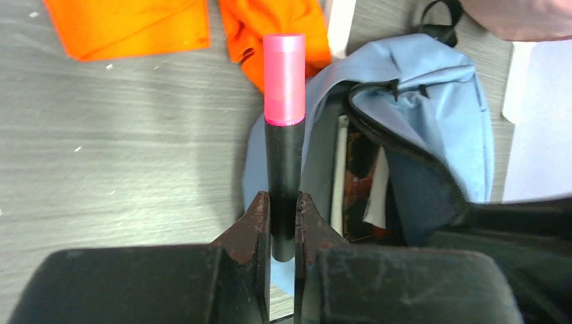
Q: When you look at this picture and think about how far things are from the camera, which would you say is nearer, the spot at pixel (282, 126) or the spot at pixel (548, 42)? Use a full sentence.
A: Weighing the spot at pixel (282, 126) against the spot at pixel (548, 42) for camera distance, the nearer is the spot at pixel (282, 126).
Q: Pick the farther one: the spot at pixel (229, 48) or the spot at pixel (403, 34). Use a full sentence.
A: Between the spot at pixel (229, 48) and the spot at pixel (403, 34), the more distant from the lens is the spot at pixel (403, 34).
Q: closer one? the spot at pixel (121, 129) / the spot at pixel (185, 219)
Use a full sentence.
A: Between the spot at pixel (121, 129) and the spot at pixel (185, 219), the one more in the foreground is the spot at pixel (121, 129).
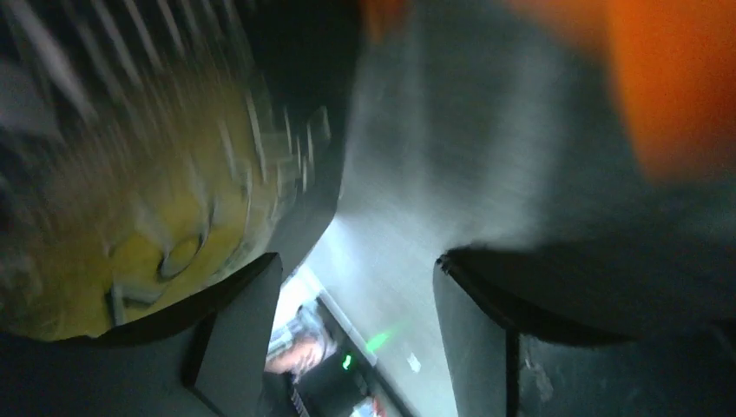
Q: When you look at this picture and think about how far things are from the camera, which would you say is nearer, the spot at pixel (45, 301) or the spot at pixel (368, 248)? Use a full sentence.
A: Weighing the spot at pixel (45, 301) against the spot at pixel (368, 248) for camera distance, the nearer is the spot at pixel (45, 301).
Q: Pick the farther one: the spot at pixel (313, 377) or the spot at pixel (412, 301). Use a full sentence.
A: Between the spot at pixel (313, 377) and the spot at pixel (412, 301), the more distant from the lens is the spot at pixel (313, 377).
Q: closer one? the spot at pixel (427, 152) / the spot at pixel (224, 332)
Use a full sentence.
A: Between the spot at pixel (427, 152) and the spot at pixel (224, 332), the one more in the foreground is the spot at pixel (224, 332).
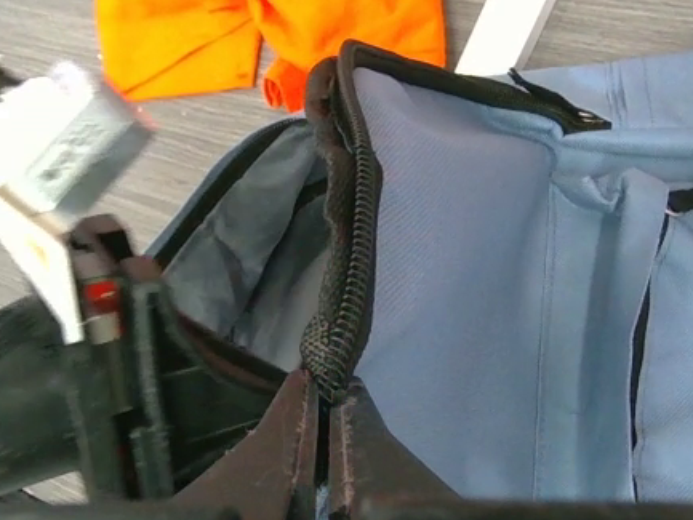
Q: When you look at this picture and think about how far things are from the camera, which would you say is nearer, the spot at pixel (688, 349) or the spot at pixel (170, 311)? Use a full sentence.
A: Weighing the spot at pixel (688, 349) against the spot at pixel (170, 311) for camera distance, the nearer is the spot at pixel (170, 311).
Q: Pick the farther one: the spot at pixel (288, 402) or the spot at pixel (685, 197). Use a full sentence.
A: Between the spot at pixel (288, 402) and the spot at pixel (685, 197), the more distant from the lens is the spot at pixel (685, 197).
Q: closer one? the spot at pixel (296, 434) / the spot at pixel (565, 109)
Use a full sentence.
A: Between the spot at pixel (296, 434) and the spot at pixel (565, 109), the one more in the foreground is the spot at pixel (296, 434).
